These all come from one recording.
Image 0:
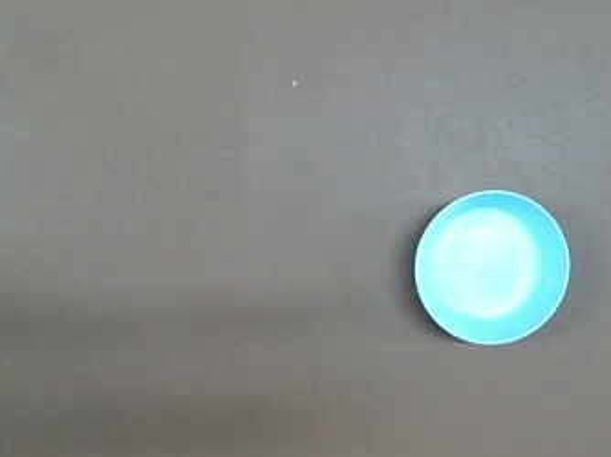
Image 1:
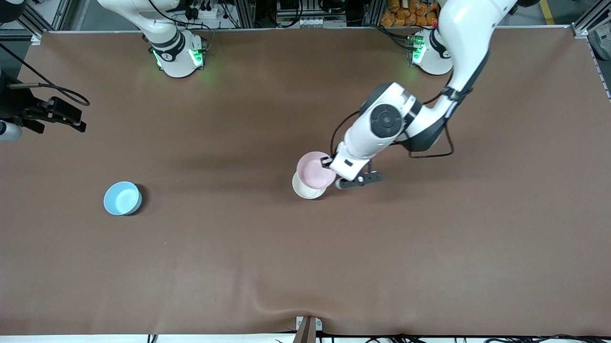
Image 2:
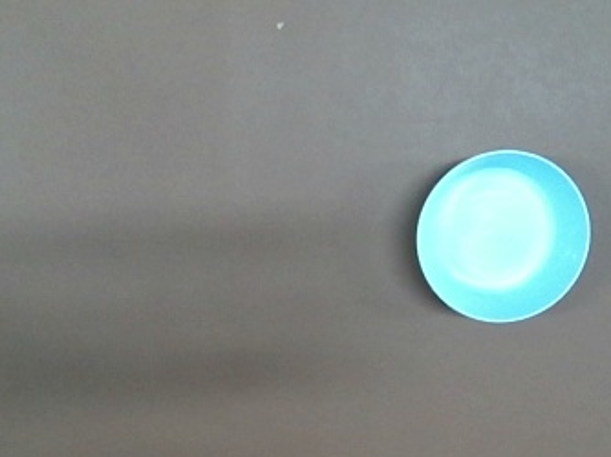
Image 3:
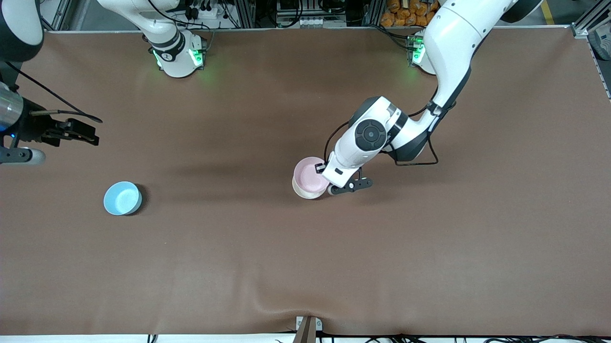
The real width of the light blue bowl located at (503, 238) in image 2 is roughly 123 mm.
